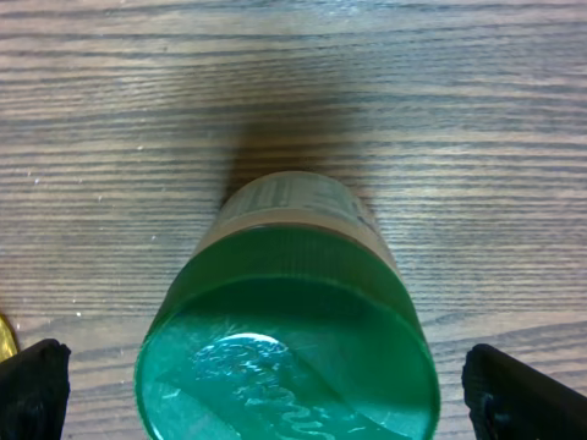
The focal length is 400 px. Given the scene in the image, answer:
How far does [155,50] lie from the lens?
0.454 feet

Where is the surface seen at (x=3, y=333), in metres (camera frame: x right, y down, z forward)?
(-0.136, 0.053, 0.178)

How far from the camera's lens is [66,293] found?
17.4cm

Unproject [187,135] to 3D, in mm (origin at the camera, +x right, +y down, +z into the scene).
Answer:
(-40, -32, 148)

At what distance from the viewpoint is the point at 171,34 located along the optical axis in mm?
137

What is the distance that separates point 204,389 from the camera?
7.4 centimetres

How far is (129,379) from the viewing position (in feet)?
0.62

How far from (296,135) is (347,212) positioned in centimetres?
4.3

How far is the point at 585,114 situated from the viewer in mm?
142

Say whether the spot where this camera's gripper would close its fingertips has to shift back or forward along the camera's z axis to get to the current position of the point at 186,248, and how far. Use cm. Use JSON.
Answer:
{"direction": "forward", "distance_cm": 7.0}

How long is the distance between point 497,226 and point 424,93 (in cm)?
6.0

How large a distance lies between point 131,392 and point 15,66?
0.505ft

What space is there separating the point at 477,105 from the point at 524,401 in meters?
0.10

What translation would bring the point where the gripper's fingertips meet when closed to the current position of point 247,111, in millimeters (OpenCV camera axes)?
(-12, -74, 50)

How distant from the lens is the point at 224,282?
2.82 inches

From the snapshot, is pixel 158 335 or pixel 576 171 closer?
pixel 158 335

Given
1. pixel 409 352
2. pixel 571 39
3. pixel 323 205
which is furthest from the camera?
pixel 571 39

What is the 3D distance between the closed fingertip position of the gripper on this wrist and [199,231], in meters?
0.08

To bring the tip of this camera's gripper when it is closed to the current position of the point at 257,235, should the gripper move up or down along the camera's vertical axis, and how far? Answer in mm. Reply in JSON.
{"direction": "up", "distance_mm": 31}

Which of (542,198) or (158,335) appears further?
(542,198)

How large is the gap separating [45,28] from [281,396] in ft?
0.48

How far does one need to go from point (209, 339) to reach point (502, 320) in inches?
5.72

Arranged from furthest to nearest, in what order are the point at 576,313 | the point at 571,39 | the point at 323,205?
the point at 576,313
the point at 571,39
the point at 323,205

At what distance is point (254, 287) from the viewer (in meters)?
0.07

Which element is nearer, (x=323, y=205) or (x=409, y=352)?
(x=409, y=352)

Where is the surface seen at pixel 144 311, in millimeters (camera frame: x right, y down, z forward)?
(-67, 41, 176)

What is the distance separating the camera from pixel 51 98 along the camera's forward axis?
5.70 inches
